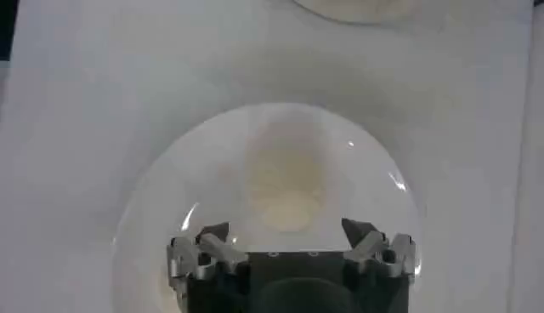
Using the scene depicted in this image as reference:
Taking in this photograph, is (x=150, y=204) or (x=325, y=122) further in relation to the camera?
(x=325, y=122)

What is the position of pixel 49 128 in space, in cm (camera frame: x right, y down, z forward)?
(-19.7, -2.8, 24.0)

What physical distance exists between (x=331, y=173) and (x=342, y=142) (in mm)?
34

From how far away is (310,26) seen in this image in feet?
0.990

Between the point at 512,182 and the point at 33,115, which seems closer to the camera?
the point at 33,115

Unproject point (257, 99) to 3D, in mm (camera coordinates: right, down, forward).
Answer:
(-16, -63, 285)

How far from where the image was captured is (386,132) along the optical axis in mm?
322

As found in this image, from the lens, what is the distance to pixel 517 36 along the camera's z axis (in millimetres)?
374

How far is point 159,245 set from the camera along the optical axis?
0.255m

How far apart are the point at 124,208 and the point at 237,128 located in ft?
0.418

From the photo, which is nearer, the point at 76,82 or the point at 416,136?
the point at 76,82

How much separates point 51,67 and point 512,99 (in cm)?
53.5

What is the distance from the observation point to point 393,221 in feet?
1.011

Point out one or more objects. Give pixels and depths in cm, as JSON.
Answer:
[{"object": "baozi", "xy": [285, 179], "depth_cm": 28.5}, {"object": "plate", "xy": [154, 221], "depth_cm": 25.1}]

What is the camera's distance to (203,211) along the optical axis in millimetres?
266

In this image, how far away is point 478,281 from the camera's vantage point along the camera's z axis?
13.90 inches

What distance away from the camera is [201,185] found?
0.264m

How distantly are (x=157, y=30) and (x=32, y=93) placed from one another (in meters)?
0.121
